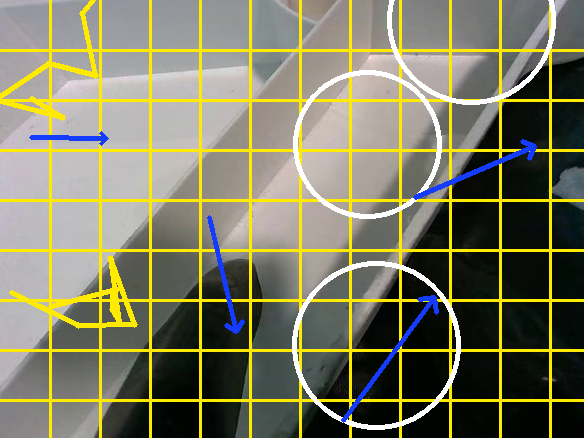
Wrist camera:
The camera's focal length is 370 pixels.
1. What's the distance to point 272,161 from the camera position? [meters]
0.142
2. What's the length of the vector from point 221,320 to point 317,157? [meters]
0.091
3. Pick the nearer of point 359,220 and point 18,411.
point 18,411
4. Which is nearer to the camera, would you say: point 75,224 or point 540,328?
point 540,328
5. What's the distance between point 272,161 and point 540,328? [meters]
0.103
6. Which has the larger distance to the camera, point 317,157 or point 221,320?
point 317,157
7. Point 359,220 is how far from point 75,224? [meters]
0.137
